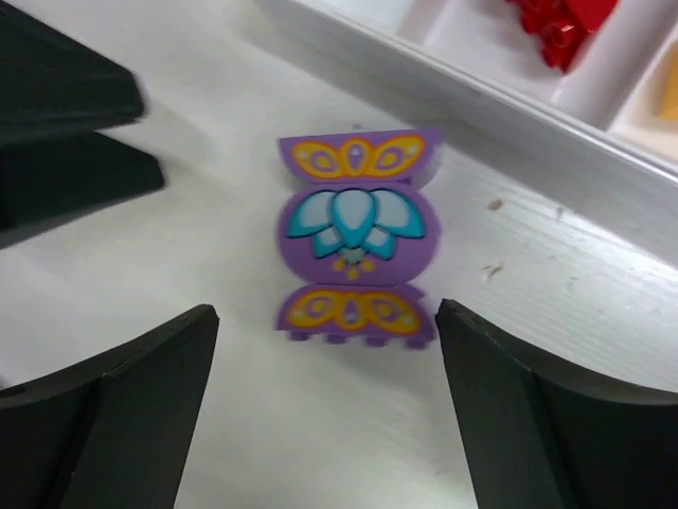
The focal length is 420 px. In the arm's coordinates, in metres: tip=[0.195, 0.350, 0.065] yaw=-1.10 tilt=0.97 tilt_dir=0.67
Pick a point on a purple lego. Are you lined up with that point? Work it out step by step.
Purple lego: at (357, 235)
Spot straight below the gripper: (335, 309)
Gap right in the picture ≈ 0.010 m
Gap up in the picture ≈ 0.028 m
Picture right, in the arm's axes = (cos(yaw), sin(yaw)) = (cos(-1.10), sin(-1.10)) = (0.454, -0.891)
Picture up, in the arm's axes = (-sin(yaw), cos(yaw)) = (0.891, 0.454)
Move = gap right × picture right + gap up × picture up = 0.010 × (0.454, -0.891) + 0.028 × (0.891, 0.454) = (0.029, 0.004) m
Target = tip + move = (0.195, 0.350) + (0.029, 0.004) = (0.224, 0.354) m
Distance to move = √(0.029² + 0.004²) = 0.029 m
Lined up (within 0.02 m)? 0.029 ≥ 0.02, so no
